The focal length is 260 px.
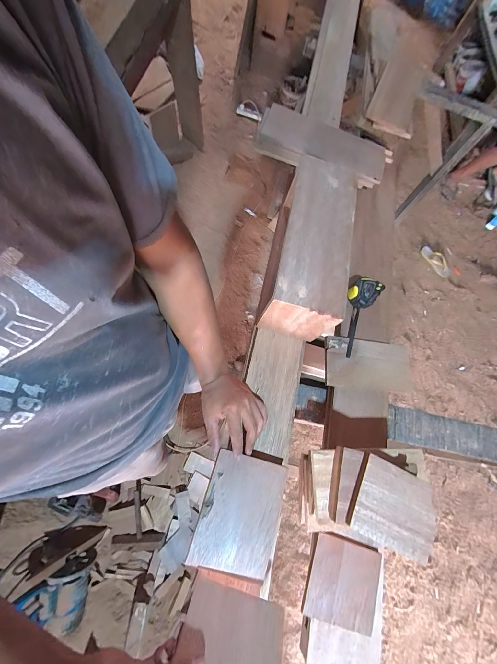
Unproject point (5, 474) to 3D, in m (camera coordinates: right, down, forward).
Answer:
(-0.178, 0.105, 0.190)

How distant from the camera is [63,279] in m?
0.170

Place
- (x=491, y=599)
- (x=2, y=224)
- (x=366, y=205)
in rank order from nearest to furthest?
1. (x=2, y=224)
2. (x=366, y=205)
3. (x=491, y=599)

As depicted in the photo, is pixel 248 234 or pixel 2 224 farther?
pixel 248 234

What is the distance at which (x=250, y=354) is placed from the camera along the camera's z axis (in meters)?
0.557

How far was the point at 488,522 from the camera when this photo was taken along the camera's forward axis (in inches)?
46.96

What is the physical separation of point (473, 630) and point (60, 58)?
195.7cm

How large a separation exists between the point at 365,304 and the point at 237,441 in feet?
1.360

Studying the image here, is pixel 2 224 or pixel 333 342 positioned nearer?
pixel 2 224

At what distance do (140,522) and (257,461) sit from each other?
90.2 centimetres

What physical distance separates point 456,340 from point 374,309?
1.218m

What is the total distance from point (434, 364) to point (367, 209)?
114.2 cm

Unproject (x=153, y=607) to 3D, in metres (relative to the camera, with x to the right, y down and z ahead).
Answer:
(-0.332, 0.960, 0.903)

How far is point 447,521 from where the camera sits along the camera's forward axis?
1198 mm

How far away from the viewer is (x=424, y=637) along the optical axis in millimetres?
1063

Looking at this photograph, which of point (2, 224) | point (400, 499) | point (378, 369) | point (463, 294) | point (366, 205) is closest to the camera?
point (2, 224)

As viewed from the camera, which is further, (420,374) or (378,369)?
(420,374)

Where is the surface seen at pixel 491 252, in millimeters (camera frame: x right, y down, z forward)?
(1525, -495, 1623)

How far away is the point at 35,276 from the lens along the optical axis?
0.508 feet

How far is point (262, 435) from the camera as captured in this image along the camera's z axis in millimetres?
501

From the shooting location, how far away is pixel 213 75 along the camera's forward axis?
204.4 cm

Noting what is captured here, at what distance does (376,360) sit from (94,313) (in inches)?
22.36

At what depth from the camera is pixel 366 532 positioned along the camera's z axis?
0.376 m
